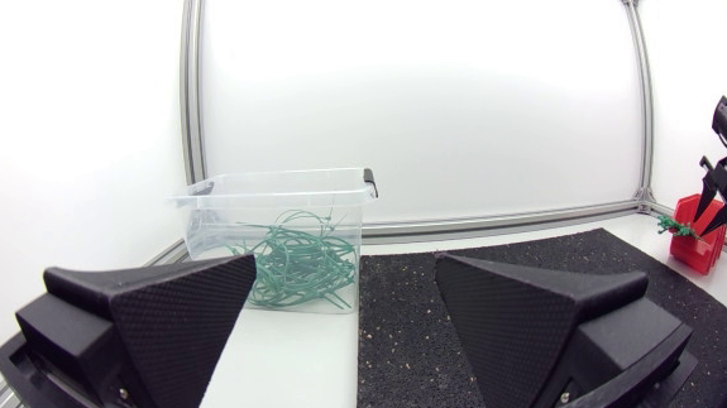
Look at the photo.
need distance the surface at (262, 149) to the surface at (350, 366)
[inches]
19.2 in

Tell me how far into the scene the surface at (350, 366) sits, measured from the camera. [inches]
10.8 in

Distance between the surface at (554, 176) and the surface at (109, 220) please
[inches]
37.6 in

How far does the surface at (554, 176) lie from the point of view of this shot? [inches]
24.7 in

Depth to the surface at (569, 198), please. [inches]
25.4 in

